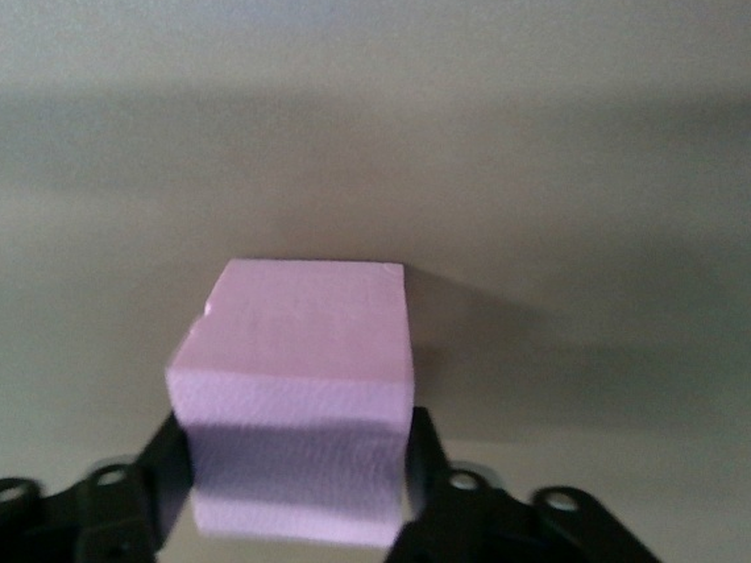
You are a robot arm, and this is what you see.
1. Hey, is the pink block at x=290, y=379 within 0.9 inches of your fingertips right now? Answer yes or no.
no
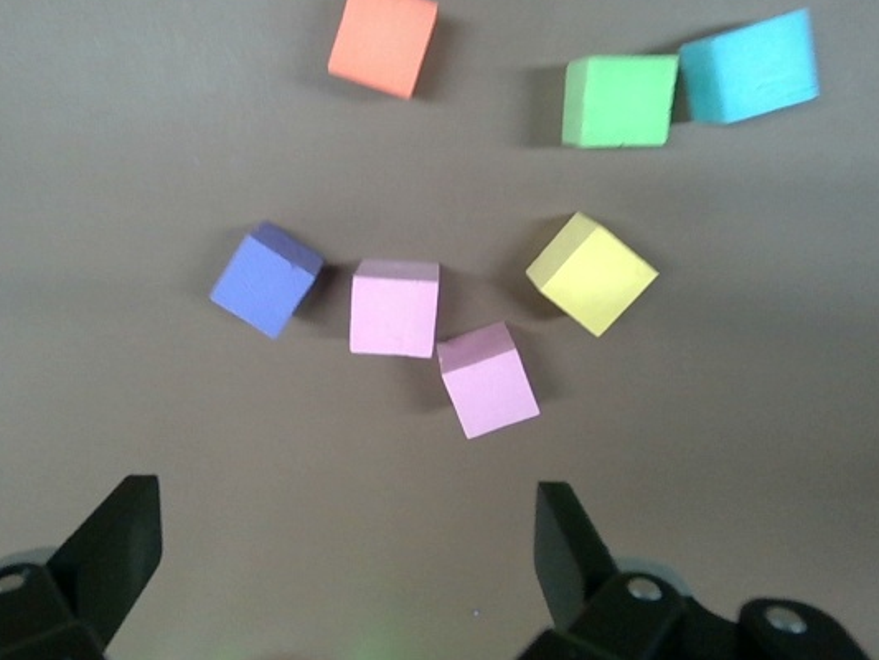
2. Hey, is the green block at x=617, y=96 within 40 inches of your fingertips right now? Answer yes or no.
yes
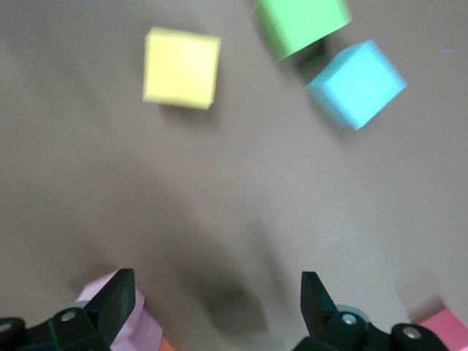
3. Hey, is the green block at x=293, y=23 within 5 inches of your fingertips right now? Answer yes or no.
no
